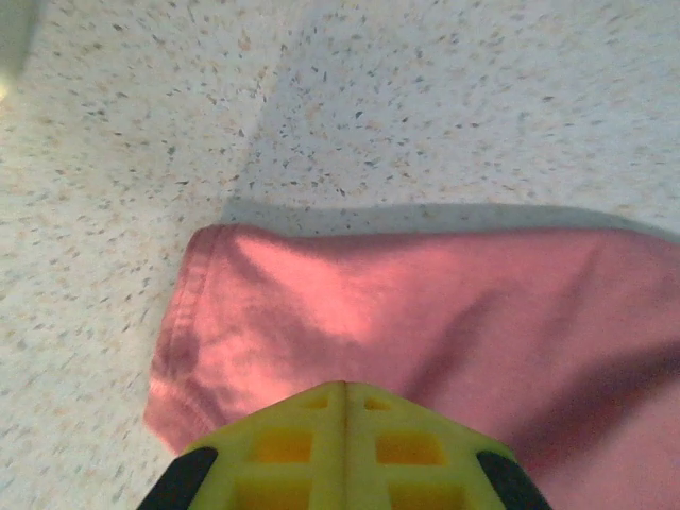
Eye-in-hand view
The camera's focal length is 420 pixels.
ok so the spot at pixel (x=367, y=426) and the spot at pixel (x=306, y=213), which one is further away from the camera in this shot
the spot at pixel (x=306, y=213)
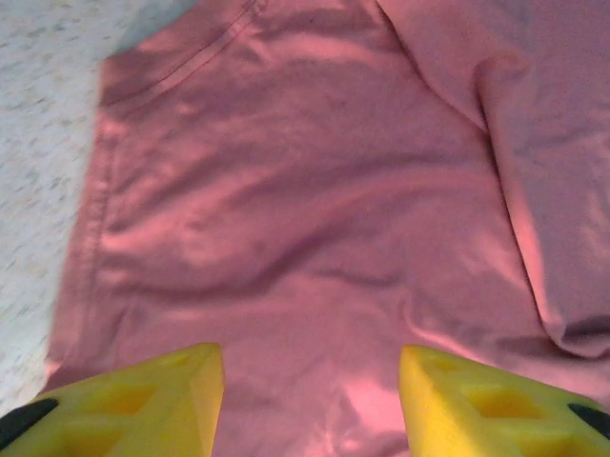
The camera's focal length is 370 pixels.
ok so the spot at pixel (x=327, y=45) and the spot at pixel (x=528, y=249), which one is further away from the camera in this shot
the spot at pixel (x=528, y=249)
